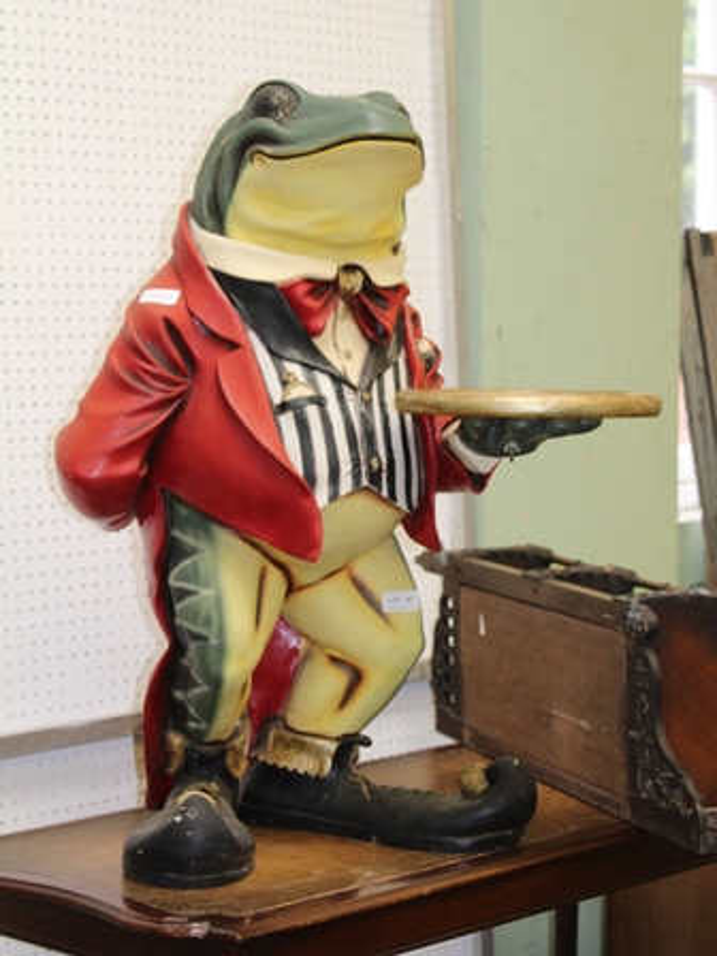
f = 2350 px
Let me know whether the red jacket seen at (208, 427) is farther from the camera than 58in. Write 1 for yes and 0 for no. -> 1
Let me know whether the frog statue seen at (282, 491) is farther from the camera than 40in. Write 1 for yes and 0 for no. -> 1
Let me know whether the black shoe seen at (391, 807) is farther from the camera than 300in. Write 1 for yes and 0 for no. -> 0
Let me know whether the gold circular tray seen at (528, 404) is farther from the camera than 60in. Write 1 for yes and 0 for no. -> 1
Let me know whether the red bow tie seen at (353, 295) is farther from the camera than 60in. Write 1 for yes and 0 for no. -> 1
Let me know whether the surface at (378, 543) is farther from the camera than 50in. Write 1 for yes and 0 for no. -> 1
